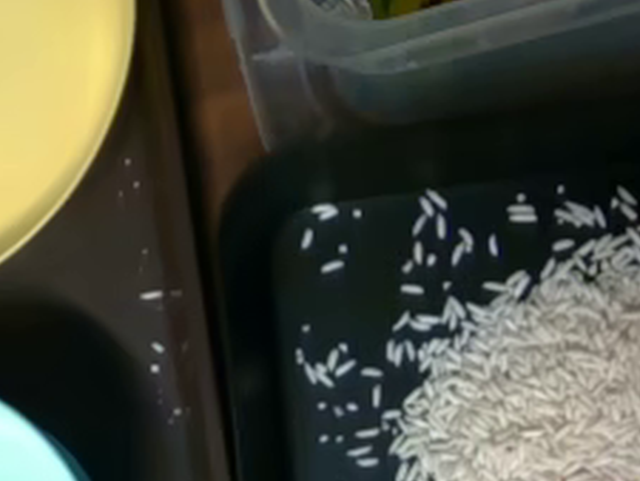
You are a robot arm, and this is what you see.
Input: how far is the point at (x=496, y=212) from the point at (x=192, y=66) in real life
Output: 10.2 cm.
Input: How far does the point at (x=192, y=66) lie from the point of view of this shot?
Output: 29.5 cm.
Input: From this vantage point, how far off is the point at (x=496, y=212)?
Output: 28.4 cm.
